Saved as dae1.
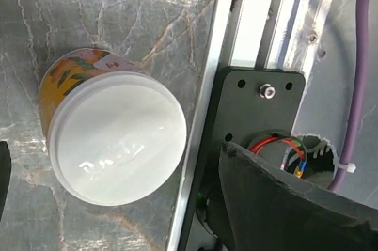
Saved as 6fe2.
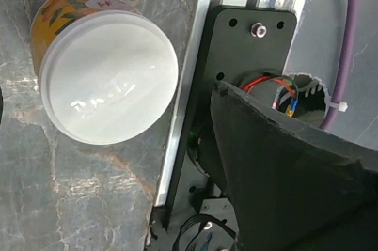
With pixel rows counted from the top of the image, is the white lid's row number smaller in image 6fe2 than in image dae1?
yes
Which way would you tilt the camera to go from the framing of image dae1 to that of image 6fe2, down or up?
down
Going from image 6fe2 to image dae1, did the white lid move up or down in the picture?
down
